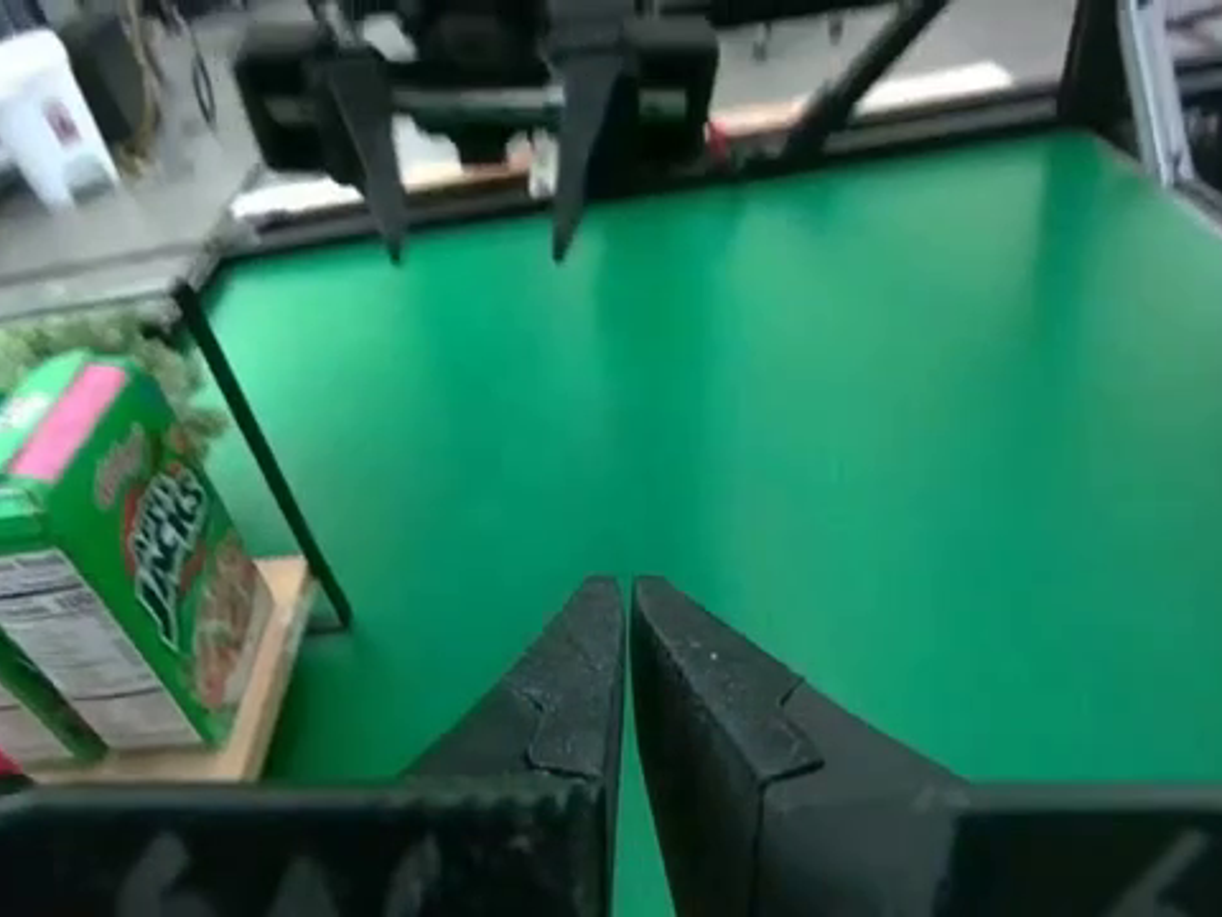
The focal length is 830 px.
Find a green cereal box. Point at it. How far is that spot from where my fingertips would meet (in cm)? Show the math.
Where the fingertips would meet: pixel (626, 611), depth ≈ 11.0 cm
Green cereal box: pixel (75, 520), depth ≈ 22.8 cm
Ahead = object depth − fingertip depth = 22.8 − 11.0 = 11.8 cm
Right of the fingertips ≈ -14.2 cm
Down from the fingertips ≈ -0.4 cm
Straight-line distance = √(ahead² + right² + down²) = √(11.8² + (-14.2)² + (-0.4)²) = 18.5 cm
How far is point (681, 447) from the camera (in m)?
0.441
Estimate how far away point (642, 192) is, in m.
0.686
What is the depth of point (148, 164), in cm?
383.3
